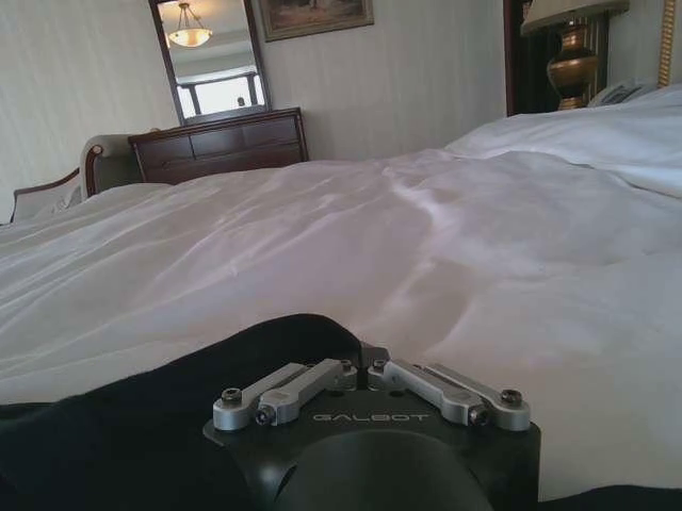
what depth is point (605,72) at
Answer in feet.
6.5 feet.
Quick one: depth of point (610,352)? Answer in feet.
0.6 feet.
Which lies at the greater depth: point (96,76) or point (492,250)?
Point (96,76).
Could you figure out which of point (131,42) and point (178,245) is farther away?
Point (131,42).
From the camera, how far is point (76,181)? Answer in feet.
10.1 feet.
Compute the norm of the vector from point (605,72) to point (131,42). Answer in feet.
9.8 feet.
